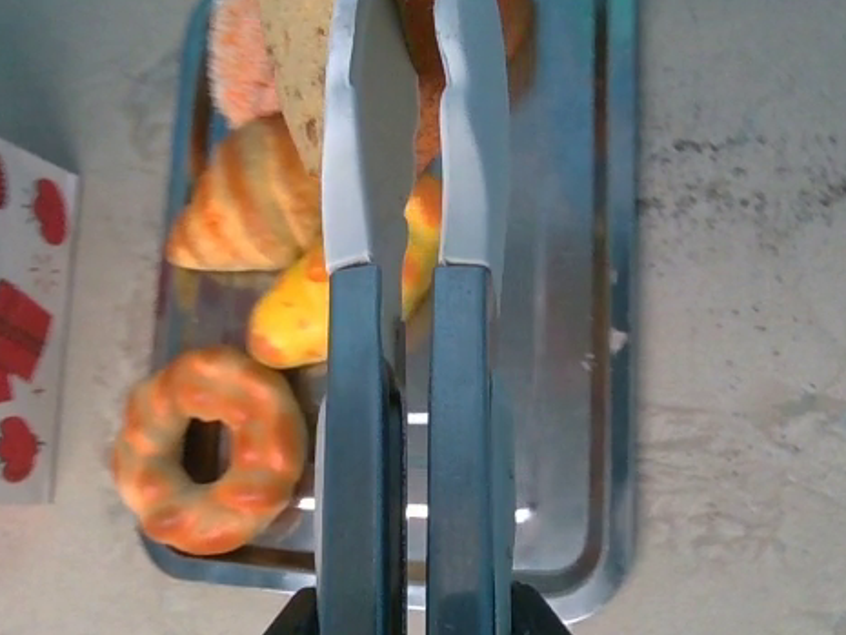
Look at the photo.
[request] Would you say the donut at (213,384) is wider than 200 mm?
[reply] No.
[request] Estimate how far the croissant at (250,219) lies from the tray at (564,348) in the physical scene. (in mm) Reply in plain English.
[reply] Straight-line distance, the tray at (564,348) to the croissant at (250,219): 162 mm.
[request] depth from camera for the donut at (213,384)
(in mm) Answer in a sentence.
[reply] Measured from the camera, the donut at (213,384) is 364 mm away.
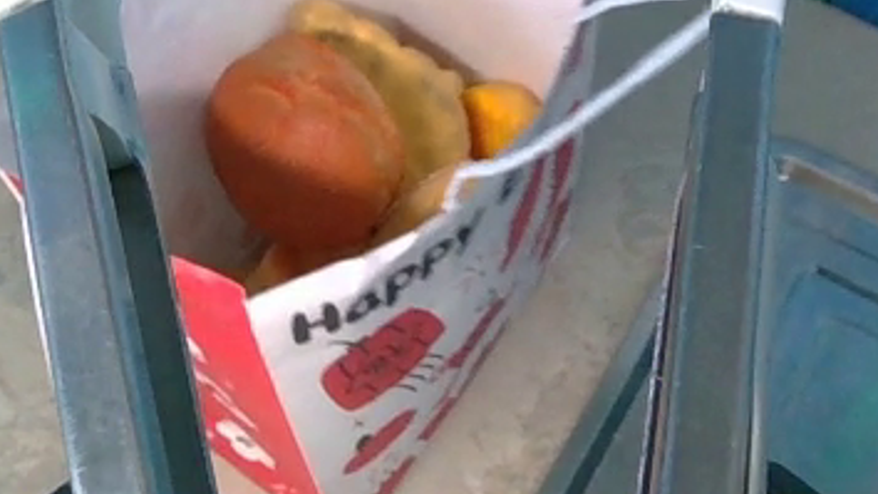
[request] Would you say the large round orange toy bun is wider than 200 mm?
[reply] No.
[request] depth from camera for the large round orange toy bun
(in mm) Answer in a sentence.
[reply] Measured from the camera, the large round orange toy bun is 383 mm away.
